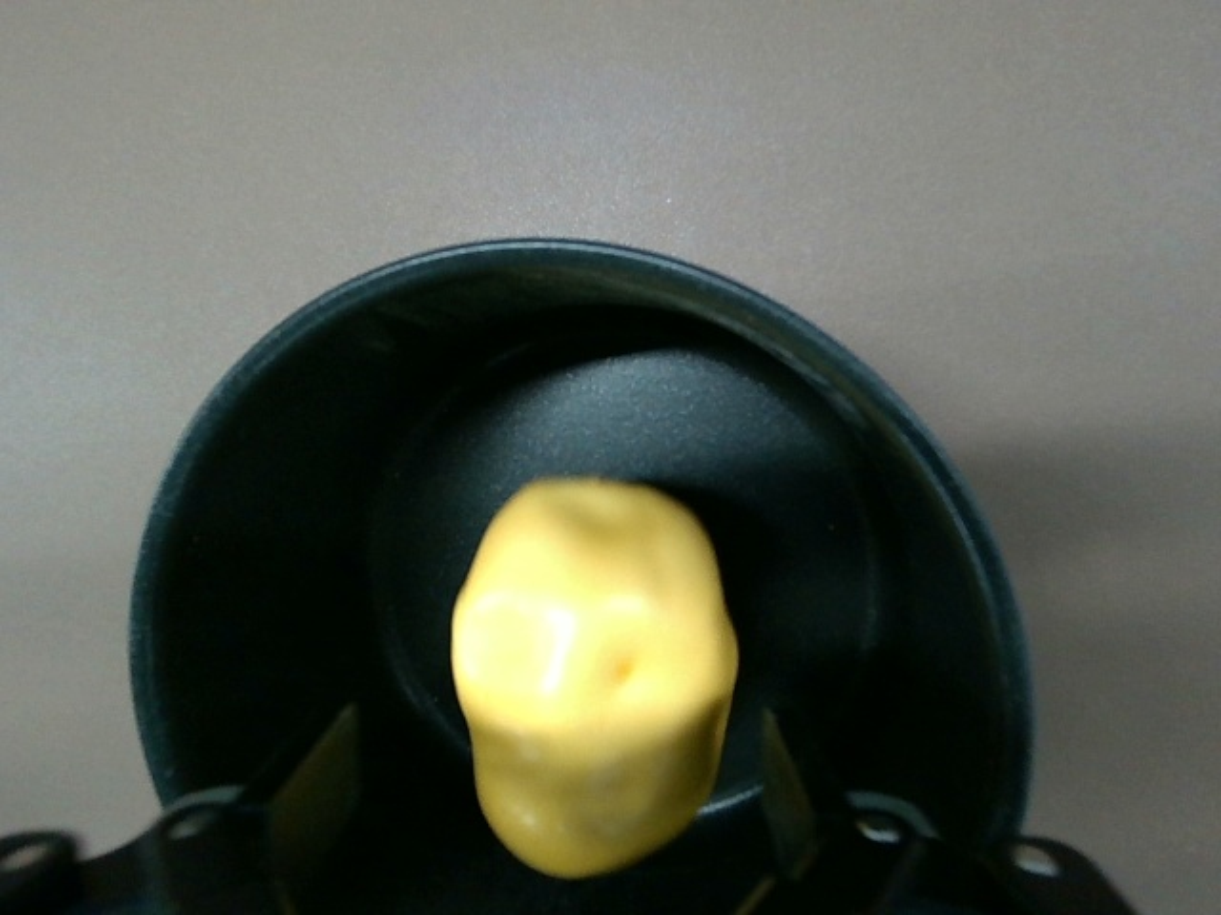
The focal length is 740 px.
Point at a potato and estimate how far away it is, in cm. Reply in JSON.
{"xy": [594, 666], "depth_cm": 14.0}
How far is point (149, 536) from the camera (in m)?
0.139
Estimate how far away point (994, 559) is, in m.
0.118
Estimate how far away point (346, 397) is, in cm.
17.2
